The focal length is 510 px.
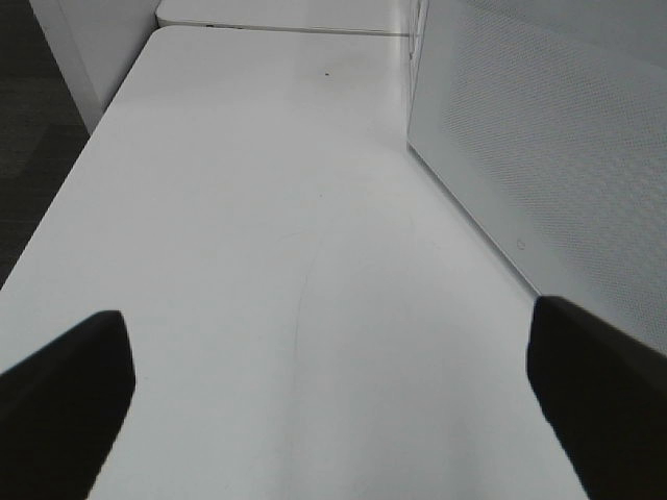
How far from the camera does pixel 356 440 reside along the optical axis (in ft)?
1.149

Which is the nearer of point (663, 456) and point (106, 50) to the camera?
point (663, 456)

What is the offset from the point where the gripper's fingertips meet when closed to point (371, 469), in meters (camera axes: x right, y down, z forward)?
(0.026, 0.127, 0.218)

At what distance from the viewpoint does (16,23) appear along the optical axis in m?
2.149

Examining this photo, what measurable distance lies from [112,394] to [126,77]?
0.600 meters

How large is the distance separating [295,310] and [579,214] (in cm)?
22.1

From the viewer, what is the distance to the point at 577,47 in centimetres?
30.8

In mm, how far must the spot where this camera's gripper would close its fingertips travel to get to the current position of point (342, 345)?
282

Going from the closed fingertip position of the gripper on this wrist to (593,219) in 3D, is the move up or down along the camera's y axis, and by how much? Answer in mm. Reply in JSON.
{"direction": "up", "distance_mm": 37}

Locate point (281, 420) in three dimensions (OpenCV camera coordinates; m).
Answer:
(-0.034, 0.134, 0.359)

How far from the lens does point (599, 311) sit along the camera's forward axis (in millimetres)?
361

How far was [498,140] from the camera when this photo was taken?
1.323 feet

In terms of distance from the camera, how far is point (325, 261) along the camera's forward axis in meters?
0.449

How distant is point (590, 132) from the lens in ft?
1.048

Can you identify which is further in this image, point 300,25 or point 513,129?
point 300,25

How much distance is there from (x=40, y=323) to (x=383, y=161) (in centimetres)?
34.1

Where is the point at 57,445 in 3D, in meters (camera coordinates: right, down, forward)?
(-0.048, 0.039, 0.092)

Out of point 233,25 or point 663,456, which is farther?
point 233,25

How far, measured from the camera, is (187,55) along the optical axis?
664 mm

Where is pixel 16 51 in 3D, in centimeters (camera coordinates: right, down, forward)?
(-122.3, -68.1, 201.3)

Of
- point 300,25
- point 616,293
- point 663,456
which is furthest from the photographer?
point 300,25

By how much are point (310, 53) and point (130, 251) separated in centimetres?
35.7

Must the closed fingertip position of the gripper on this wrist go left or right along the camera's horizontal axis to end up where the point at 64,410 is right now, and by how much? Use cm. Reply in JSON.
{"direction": "left", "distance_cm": 4.8}

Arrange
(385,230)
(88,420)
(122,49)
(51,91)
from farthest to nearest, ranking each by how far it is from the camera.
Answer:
1. (51,91)
2. (122,49)
3. (385,230)
4. (88,420)

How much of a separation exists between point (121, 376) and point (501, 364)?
32.9cm

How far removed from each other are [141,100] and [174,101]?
0.039 m

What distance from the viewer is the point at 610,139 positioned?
1.007ft
